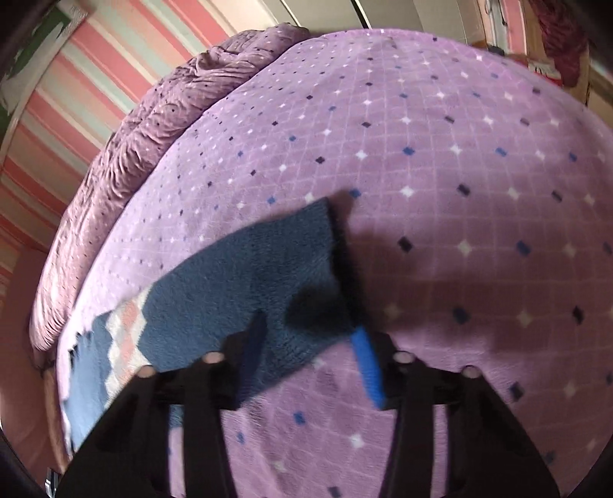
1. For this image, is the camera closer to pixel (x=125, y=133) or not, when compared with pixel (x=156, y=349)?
No.
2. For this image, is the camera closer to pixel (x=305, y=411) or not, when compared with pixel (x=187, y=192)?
Yes.
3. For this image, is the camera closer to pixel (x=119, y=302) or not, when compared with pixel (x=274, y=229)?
No.
